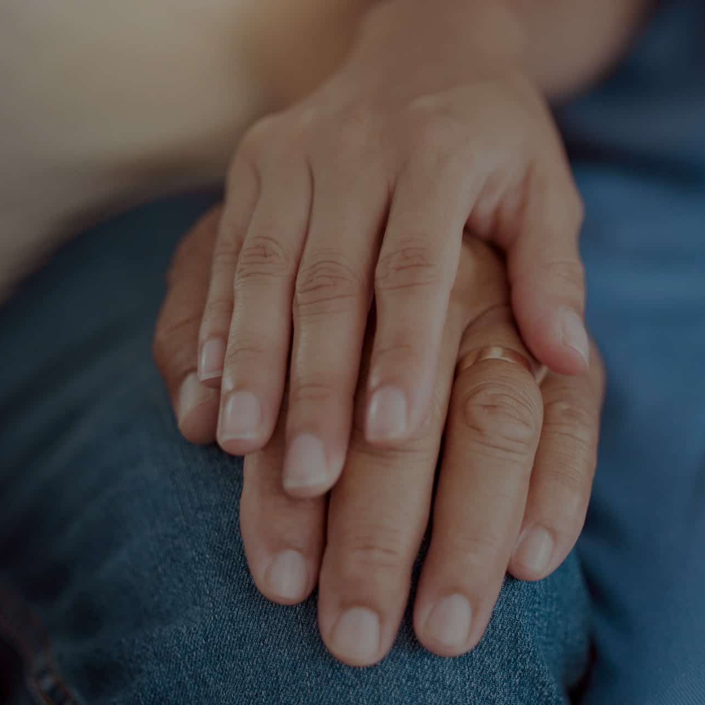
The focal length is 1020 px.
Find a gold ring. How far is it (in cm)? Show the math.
Position in the image: (502, 355)
Edges: (463, 355), (546, 367)
Size in the image = sqrt((546 - 463)^2 + (367 - 355)^2) = 84 px
Physical size ≈ 2.0 cm
Depth = focal length * physical size / size in the image = 1020 * 2.0 / 84 = 24.3 cm
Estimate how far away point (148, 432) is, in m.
0.268
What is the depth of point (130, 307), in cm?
31.9
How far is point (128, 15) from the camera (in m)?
0.328
